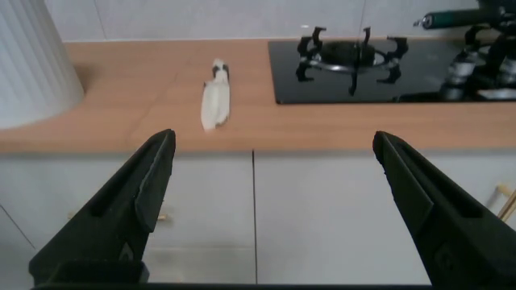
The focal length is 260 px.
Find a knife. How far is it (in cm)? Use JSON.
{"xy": [215, 98], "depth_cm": 41.0}
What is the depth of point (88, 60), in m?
0.619
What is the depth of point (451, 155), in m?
0.357
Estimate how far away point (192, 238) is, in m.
0.480
